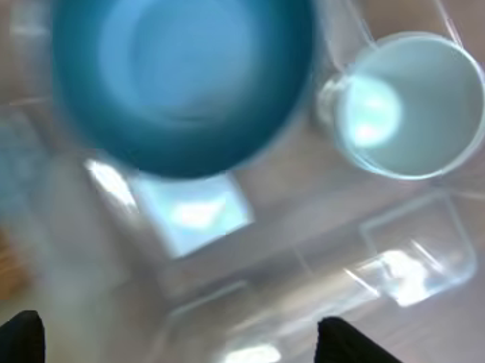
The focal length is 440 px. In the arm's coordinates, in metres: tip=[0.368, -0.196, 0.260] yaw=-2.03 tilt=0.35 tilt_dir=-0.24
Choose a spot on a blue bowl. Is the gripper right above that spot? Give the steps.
Blue bowl: pixel (183, 46)
Going straight down, the gripper lands at: (209, 180)
Gap right in the picture: about -0.019 m
Gap up in the picture: about 0.100 m
Picture right, in the arm's axes = (cos(yaw), sin(yaw)) = (cos(-2.03), sin(-2.03)) = (-0.443, -0.896)
Picture up, in the arm's axes = (-sin(yaw), cos(yaw)) = (0.896, -0.443)
Move = gap right * picture right + gap up * picture up = -0.019 * (-0.443, -0.896) + 0.100 * (0.896, -0.443) = (0.098, -0.027) m
New position = tip + move = (0.368, -0.196) + (0.098, -0.027) = (0.466, -0.223) m
Length of the move = sqrt(0.098^2 + (-0.027)^2) = 0.102 m
Lined up (within 0.02 m)? 0.102 >= 0.02, so no
